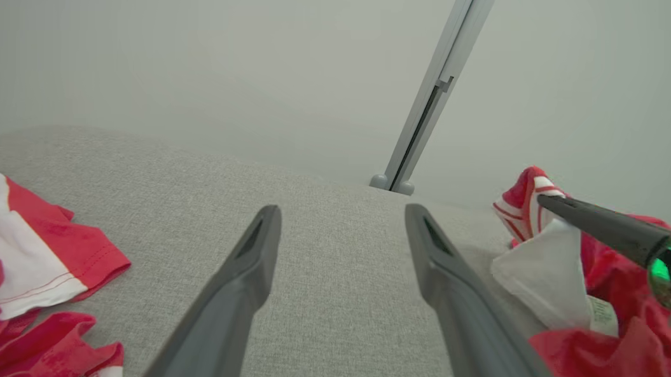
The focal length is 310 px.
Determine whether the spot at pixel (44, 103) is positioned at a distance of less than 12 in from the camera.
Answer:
no
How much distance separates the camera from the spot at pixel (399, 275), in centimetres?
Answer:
27.8 cm
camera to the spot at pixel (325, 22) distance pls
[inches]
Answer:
23.5 in
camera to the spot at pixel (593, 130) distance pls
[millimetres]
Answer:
705 mm
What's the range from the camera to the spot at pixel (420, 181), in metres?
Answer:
0.782 m
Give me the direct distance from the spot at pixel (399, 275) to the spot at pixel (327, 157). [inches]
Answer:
19.5 in
